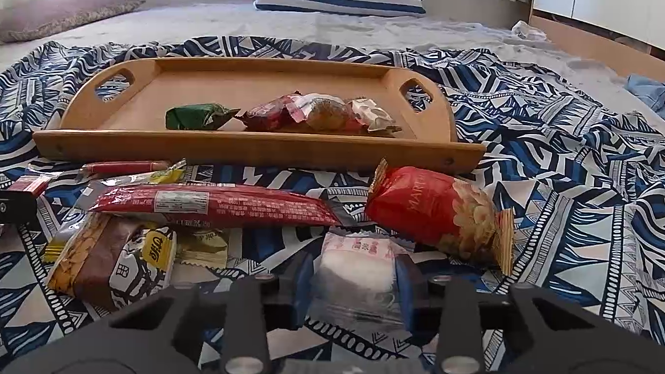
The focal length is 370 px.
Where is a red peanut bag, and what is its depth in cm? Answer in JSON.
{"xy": [442, 211], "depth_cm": 18.0}
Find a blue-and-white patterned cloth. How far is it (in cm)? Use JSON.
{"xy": [655, 252], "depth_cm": 18.8}
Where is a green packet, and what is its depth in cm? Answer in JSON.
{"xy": [197, 115], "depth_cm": 26.1}
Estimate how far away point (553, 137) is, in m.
0.33
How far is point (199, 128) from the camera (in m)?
0.26
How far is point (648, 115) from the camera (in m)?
0.50
